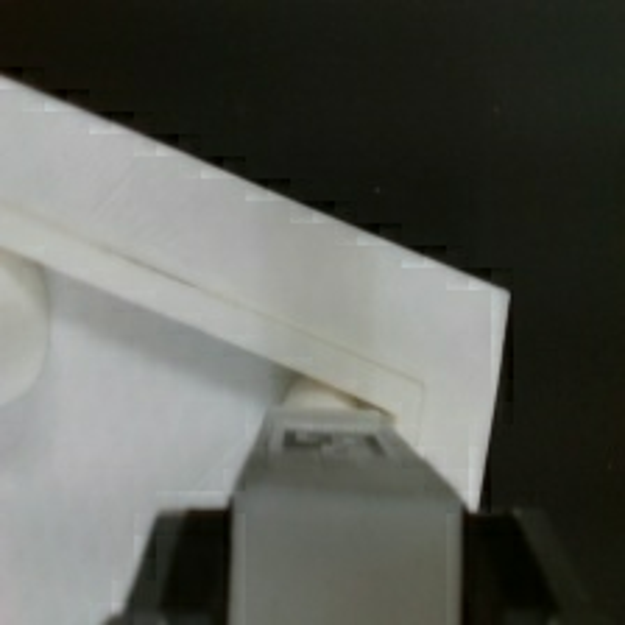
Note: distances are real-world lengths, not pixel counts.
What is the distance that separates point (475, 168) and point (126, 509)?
142 millimetres

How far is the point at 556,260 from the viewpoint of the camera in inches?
6.13

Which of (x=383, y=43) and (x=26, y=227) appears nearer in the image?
(x=26, y=227)

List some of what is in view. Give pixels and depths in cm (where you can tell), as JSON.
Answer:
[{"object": "slab", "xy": [168, 336], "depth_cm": 15.7}, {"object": "held leg block", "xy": [336, 517]}]

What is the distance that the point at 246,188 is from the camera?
0.126 metres

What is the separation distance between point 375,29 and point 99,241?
96 millimetres

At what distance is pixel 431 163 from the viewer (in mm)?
154

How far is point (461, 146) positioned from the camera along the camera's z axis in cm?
15.3

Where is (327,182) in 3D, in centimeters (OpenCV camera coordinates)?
(0.4, -2.5, 15.4)

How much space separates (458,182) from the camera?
0.154 m

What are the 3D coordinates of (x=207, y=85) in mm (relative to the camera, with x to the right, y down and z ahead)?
(-38, -43, 152)

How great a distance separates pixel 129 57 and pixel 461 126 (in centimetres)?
11.5

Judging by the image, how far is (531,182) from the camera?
15.4 cm

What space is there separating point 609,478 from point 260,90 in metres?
0.148

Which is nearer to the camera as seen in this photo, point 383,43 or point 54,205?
point 54,205

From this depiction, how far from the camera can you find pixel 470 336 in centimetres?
13.1

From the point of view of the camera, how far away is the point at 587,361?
0.158m
